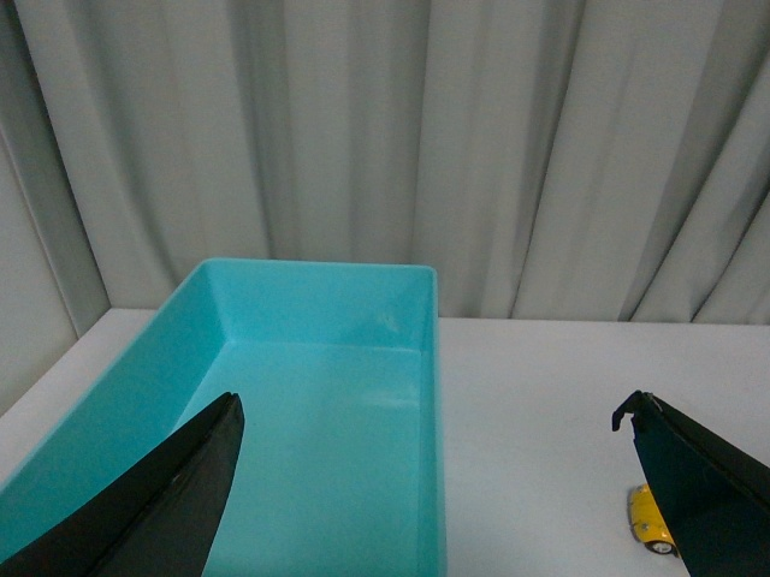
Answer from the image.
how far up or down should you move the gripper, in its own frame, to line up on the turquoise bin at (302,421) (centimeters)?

It's 24.9 centimeters down.

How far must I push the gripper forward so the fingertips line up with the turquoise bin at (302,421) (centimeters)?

I'd say 24.4 centimeters.

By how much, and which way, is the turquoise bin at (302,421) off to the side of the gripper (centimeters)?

My estimate is 8.3 centimeters left.

